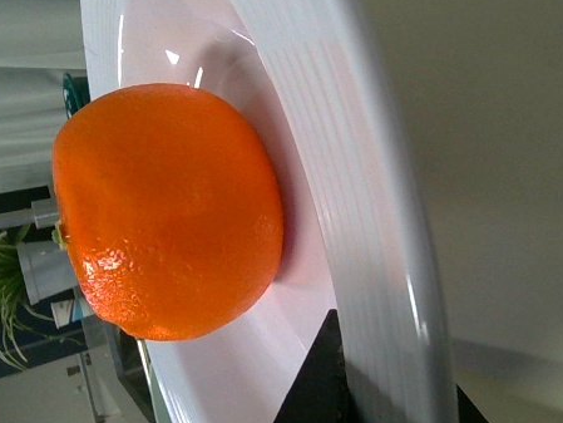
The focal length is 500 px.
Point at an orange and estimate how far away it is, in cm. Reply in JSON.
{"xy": [166, 188], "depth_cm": 12.0}
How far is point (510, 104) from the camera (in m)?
0.122
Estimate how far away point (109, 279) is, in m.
0.123
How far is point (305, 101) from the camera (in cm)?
6.7
